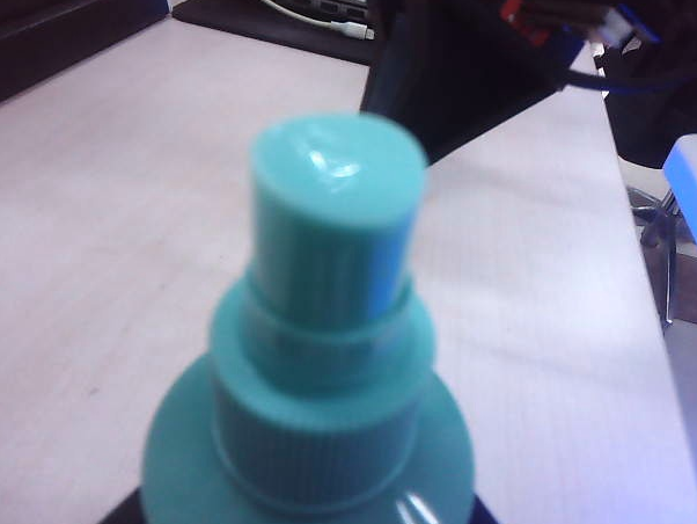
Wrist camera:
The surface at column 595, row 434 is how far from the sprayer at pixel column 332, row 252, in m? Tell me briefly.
Around 0.140 m.
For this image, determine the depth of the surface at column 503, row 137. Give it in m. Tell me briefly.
About 0.301 m from the camera.
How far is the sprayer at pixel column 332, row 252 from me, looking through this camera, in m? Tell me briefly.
Its depth is about 0.057 m.
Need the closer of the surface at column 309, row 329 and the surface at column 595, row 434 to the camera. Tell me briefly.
The surface at column 309, row 329 is closest.
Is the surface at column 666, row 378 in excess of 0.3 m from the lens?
no
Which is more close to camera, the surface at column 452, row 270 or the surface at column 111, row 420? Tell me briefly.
The surface at column 111, row 420 is closer to the camera.
